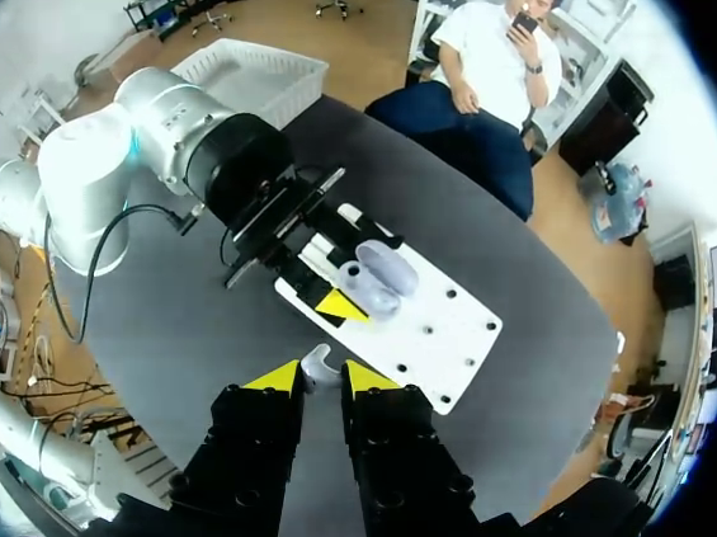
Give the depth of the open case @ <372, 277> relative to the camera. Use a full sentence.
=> The camera sees the open case @ <372, 277> at a depth of 0.179 m.
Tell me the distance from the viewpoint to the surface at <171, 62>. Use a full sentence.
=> Relative to the camera, the surface at <171, 62> sits at a depth of 1.565 m.
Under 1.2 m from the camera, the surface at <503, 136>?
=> Yes.
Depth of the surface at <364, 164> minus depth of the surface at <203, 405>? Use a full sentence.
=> Relative to the camera, the surface at <364, 164> is deeper than the surface at <203, 405> by 0.113 m.
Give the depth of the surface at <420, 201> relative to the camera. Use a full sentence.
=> As far as I can tell, the surface at <420, 201> is 0.403 m from the camera.
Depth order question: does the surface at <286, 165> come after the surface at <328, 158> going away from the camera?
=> No.
